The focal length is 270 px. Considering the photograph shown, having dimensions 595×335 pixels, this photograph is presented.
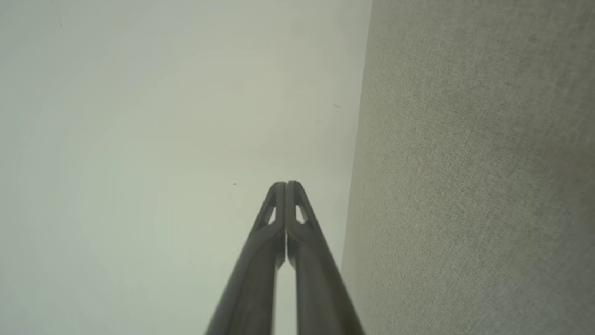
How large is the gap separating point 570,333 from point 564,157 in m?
0.083

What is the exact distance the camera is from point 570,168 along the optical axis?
0.115 meters

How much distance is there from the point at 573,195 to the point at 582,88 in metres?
0.047

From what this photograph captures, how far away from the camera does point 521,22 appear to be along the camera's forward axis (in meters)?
0.136

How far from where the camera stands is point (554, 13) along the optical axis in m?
0.120

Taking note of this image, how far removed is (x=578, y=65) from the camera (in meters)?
0.112

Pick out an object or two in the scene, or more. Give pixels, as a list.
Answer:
- bench [501, 156]
- wall [140, 102]

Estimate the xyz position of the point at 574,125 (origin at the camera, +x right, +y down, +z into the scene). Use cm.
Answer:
(12.3, -1.9, 11.4)

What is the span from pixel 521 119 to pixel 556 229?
5.8cm

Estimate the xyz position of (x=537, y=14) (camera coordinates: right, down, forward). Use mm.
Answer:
(117, -75, 128)

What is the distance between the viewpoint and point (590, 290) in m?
0.106

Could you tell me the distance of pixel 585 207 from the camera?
4.30 inches

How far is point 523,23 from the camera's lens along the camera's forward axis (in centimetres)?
13.5

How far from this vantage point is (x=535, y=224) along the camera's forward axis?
0.130 metres

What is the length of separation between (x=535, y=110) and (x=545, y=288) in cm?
9.0
